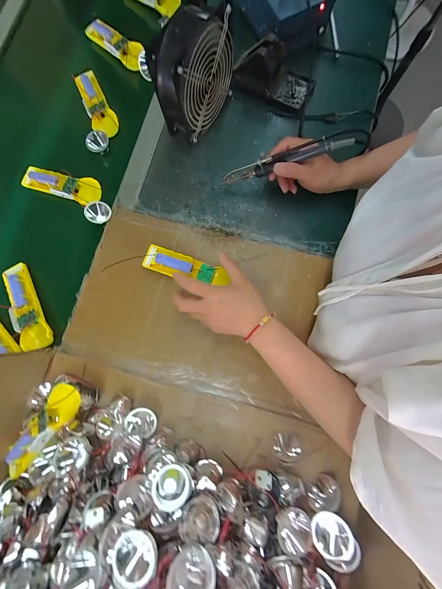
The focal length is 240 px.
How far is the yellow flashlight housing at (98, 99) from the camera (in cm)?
45.3
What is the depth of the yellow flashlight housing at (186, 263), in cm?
39.1
